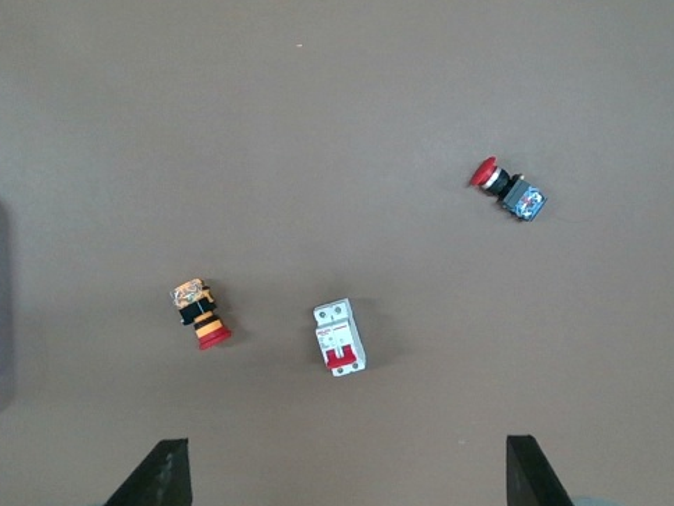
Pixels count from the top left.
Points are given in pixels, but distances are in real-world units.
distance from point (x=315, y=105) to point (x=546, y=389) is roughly 42.2 centimetres
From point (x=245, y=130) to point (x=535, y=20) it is 34.7 centimetres.
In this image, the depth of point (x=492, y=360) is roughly 61.4 centimetres.
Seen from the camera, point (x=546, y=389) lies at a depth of 61.0 centimetres.
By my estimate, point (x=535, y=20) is 57.8 centimetres from the camera.
